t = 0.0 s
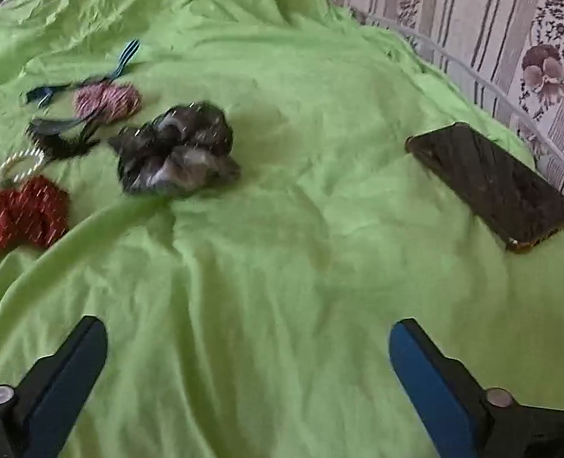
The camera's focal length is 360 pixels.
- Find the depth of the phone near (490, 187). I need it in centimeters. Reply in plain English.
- Around 24.5cm.
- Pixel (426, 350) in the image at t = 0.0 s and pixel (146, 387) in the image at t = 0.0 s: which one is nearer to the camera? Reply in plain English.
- Closer: pixel (426, 350) in the image at t = 0.0 s
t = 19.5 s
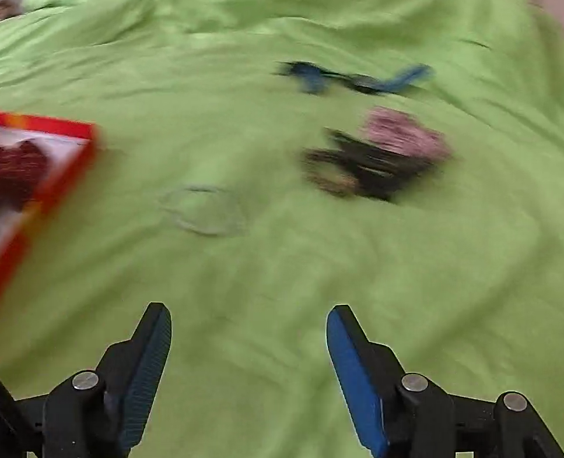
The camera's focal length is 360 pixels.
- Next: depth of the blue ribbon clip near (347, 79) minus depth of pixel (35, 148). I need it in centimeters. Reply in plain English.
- 18.7cm farther.
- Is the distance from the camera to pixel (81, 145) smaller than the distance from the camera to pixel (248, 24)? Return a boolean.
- true
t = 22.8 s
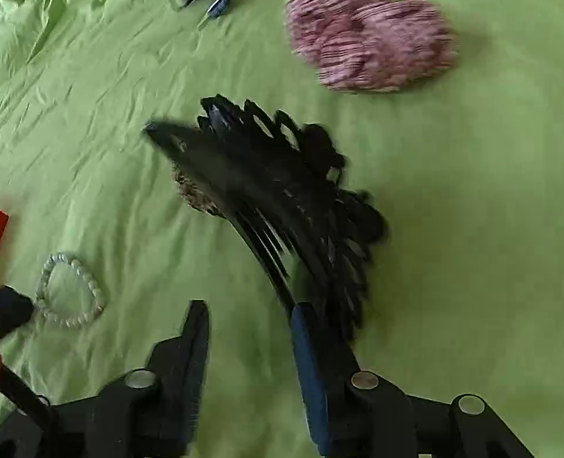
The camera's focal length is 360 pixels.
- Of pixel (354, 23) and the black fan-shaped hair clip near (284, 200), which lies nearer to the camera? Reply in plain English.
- It looks like the black fan-shaped hair clip near (284, 200) is nearer.
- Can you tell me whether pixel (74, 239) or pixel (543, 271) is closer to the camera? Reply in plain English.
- Pixel (543, 271) is in front.
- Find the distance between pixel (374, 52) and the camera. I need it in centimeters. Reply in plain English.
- The depth is 14.9cm.
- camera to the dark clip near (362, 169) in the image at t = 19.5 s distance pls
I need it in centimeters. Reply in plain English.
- Maybe 32.0cm.
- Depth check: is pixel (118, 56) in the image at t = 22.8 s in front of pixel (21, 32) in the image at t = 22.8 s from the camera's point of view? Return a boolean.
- true
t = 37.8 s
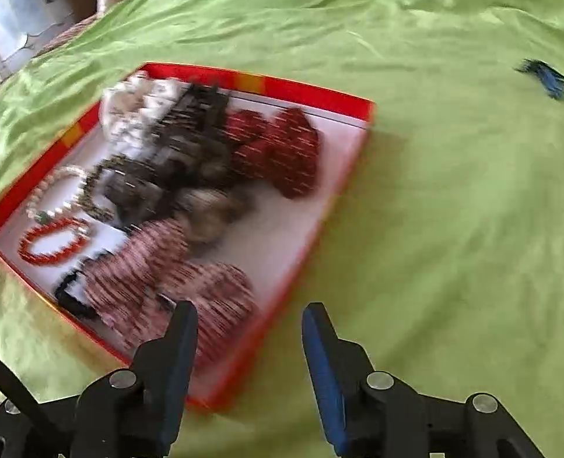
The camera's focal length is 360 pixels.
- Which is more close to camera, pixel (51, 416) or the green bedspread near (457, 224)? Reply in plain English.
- Pixel (51, 416).
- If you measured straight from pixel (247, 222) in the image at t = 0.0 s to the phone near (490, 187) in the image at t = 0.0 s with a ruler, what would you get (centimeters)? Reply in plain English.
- It comes to 19.0cm.
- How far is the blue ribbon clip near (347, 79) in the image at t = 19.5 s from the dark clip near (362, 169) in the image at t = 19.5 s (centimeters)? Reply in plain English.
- My estimate is 21.5cm.
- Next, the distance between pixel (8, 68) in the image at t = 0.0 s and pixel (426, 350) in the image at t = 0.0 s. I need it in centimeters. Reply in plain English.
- Looks like 75.0cm.
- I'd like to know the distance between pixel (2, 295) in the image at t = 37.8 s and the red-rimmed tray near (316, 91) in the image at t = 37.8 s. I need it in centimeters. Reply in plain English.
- Around 32.3cm.
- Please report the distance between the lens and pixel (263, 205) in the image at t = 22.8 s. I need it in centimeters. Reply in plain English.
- Somewhere near 11.0cm.
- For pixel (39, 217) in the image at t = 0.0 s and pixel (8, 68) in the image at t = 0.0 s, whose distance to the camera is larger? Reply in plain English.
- I think pixel (8, 68) in the image at t = 0.0 s.
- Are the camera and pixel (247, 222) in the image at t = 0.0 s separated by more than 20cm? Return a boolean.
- true
